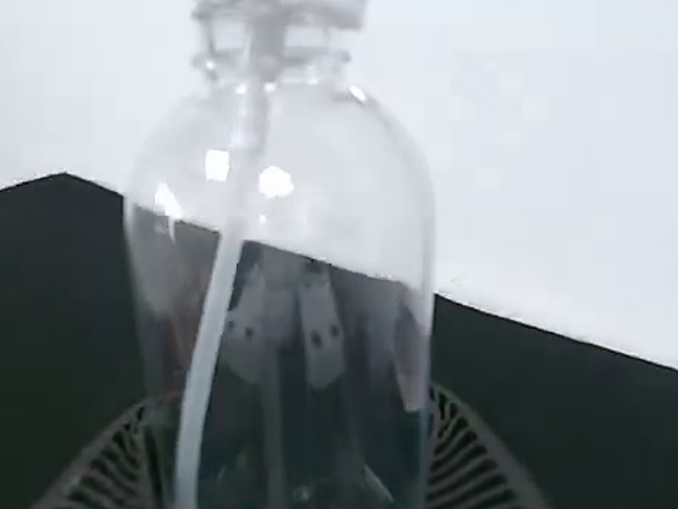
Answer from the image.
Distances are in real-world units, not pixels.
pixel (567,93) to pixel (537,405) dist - 5.7 in.
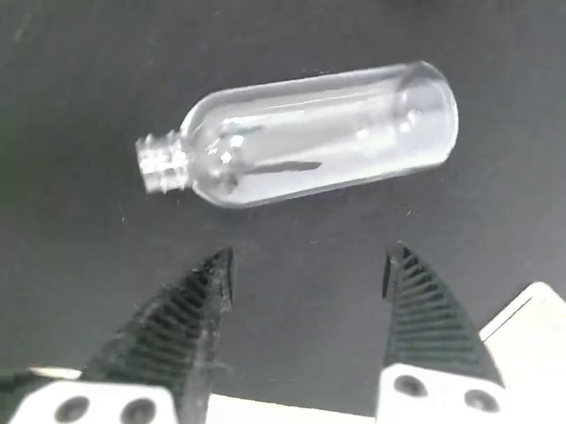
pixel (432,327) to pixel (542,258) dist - 8.7 in.
